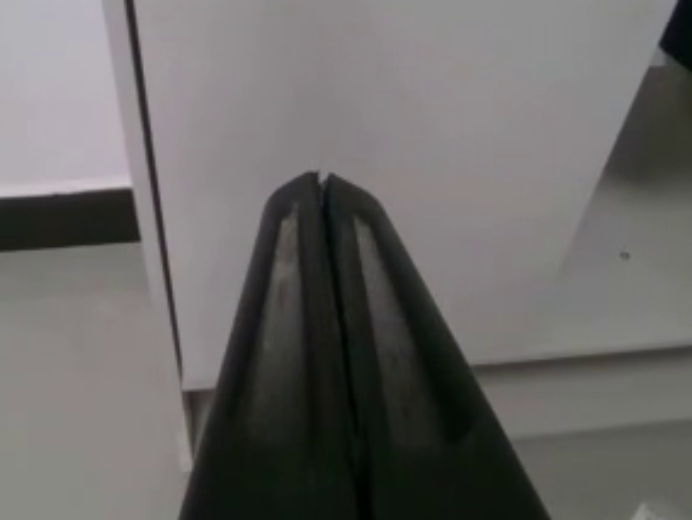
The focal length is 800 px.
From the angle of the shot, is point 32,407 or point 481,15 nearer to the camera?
point 481,15

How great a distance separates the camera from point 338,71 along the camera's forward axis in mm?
392

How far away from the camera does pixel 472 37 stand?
1.294 ft

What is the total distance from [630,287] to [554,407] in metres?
0.147

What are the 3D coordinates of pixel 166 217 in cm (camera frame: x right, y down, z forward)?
(-10.3, -2.4, 44.0)

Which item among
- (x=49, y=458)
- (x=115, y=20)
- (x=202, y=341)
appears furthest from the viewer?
(x=49, y=458)

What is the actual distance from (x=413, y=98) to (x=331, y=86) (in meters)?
0.046

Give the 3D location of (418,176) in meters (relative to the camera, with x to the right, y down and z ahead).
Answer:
(0.040, -0.048, 0.460)

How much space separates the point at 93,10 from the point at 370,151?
0.330m

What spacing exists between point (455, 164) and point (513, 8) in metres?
0.099

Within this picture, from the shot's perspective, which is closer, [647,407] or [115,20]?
[115,20]

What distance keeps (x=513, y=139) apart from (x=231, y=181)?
0.523 ft

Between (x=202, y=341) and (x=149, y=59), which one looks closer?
(x=149, y=59)

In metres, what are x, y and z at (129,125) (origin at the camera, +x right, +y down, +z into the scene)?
(-0.108, -0.067, 0.381)

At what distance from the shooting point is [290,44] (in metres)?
0.374

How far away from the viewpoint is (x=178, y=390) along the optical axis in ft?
1.863

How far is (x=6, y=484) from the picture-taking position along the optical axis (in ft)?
2.179

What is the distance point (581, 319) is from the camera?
666 millimetres

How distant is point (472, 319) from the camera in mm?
579

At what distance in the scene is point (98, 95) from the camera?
0.691 metres

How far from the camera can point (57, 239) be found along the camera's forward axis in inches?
31.25

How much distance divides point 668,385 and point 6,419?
24.72 inches

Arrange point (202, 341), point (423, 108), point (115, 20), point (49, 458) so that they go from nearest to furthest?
point (115, 20) → point (423, 108) → point (202, 341) → point (49, 458)
